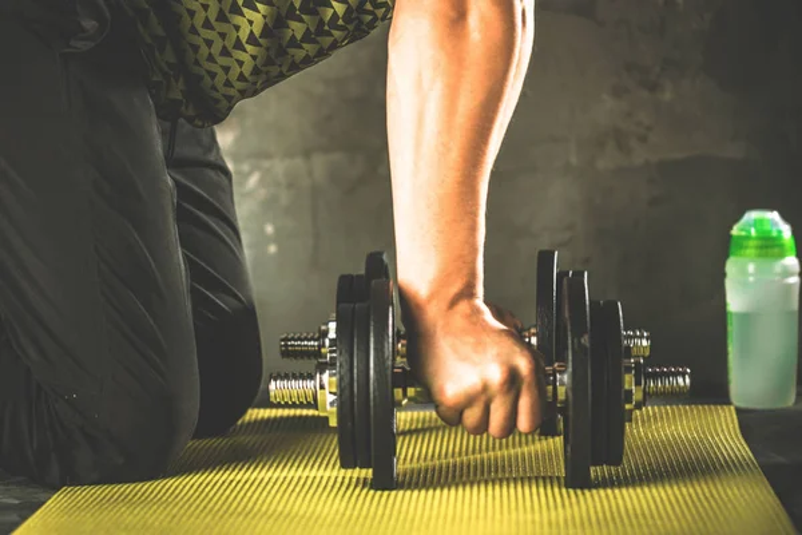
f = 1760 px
**From the camera's point of view, which is nearer: the water bottle at (762,312) or the dumbbell at (389,383)? Format: JSON**
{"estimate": "dumbbell"}

**closer to camera: the green bottle cap or the dumbbell handle at (420,395)? Format: JSON**
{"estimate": "dumbbell handle"}

**From where this photo was taken, how far away is the black weight plate at (381,384) (metres)? Format: JSON**
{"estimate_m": 1.47}

**Camera distance of the spot at pixel (765,226) (metres)? Format: JSON**
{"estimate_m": 1.92}

**Give the 3D distance separating the dumbbell at (389,383) and the water bottle at (762,312). I need it in metres. Format: JSON**
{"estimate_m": 0.62}

**Give the 3D distance separating the spot at pixel (48,286) and the green bottle cap at (762,236). I need it in metres. Format: JSON**
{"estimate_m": 0.80}

**How far from the camera would you say the spot at pixel (108,18) is (metres)? Format: JSON**
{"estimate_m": 1.53}

